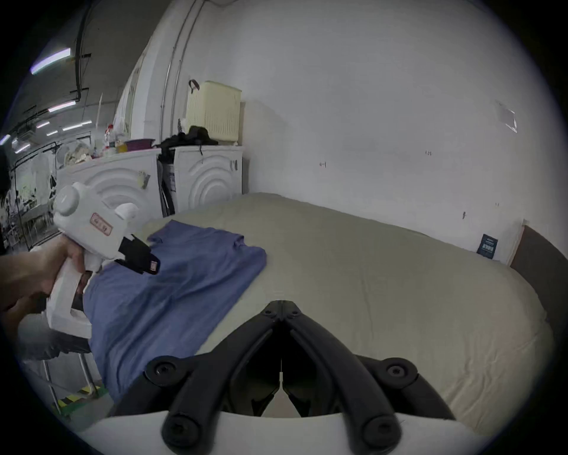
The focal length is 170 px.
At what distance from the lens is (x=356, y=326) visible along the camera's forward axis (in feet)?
0.867

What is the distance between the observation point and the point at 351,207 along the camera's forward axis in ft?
3.342

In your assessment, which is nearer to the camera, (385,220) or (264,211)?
(264,211)

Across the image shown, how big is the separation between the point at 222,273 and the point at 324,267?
10.50 inches

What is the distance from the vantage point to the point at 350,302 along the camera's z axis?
324mm

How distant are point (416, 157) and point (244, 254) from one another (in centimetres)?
102.3

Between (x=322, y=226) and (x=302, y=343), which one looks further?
(x=322, y=226)

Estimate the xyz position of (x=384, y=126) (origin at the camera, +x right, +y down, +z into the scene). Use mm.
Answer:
(589, -593, 753)

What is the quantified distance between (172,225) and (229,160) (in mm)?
668

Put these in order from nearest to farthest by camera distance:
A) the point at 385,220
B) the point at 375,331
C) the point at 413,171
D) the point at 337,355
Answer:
the point at 337,355 < the point at 375,331 < the point at 413,171 < the point at 385,220

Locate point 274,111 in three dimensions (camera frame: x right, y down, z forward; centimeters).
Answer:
(-7.5, -87.8, 107.3)

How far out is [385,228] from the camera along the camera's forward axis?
79.0 cm

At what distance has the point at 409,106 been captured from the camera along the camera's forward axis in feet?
2.039

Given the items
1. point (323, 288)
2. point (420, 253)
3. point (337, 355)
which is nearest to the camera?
point (337, 355)

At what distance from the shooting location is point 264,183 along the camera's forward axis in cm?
131.1

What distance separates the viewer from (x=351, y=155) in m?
0.920

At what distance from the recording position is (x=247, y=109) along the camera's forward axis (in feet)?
3.851

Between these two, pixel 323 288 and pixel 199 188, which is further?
pixel 199 188

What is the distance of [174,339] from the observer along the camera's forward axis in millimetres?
206

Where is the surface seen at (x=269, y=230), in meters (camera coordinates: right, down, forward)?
(-0.056, 0.008, 0.638)

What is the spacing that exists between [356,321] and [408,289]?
0.206 metres

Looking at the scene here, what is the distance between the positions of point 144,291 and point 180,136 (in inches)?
35.99

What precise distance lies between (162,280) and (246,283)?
0.210m
